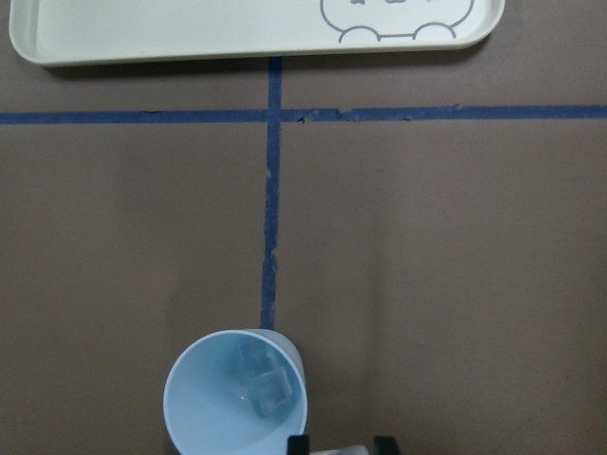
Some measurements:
Along the camera's viewing axis, the point at (71, 438) is 0.32 metres out.
Along the camera's viewing axis, the ice at (265, 388) is 0.31 metres out.
Along the camera's viewing axis, the point at (296, 251) is 0.32 metres out.
Along the camera's viewing axis, the point at (120, 229) is 0.34 metres out.
